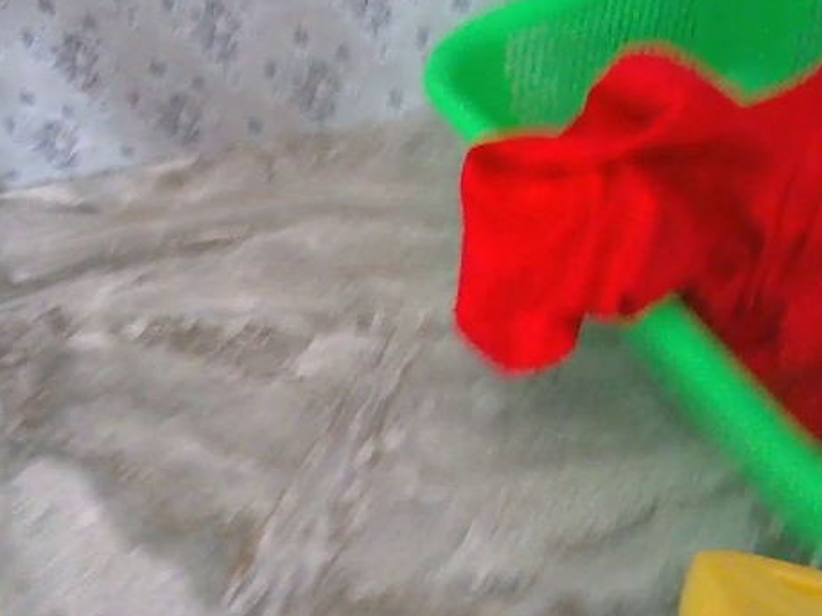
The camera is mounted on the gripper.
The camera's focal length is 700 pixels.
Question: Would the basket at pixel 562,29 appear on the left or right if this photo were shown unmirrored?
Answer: right

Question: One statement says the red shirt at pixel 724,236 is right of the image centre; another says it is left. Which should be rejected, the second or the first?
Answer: the second

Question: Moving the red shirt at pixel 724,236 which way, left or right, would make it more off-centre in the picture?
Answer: right

